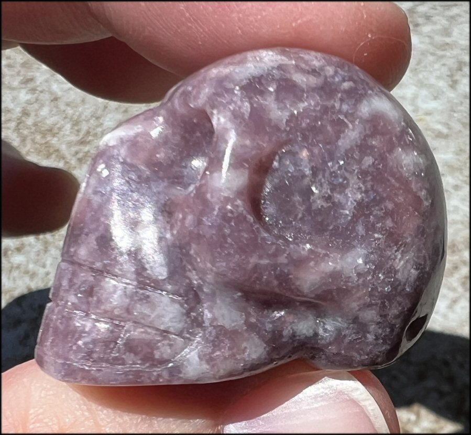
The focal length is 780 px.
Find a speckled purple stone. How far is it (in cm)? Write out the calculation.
Position in the image: (249, 230)
Endpoints: (42, 325), (428, 152)
Apparent size = √((428 - 42)² + (325 - 152)²) = 423 px
True size ≈ 4.8 cm
Depth = focal length · true size / apparent size = 780 · 4.8 / 423 = 8.9 cm
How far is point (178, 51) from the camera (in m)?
0.112
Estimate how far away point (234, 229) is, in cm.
8.6
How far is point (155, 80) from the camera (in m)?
0.122
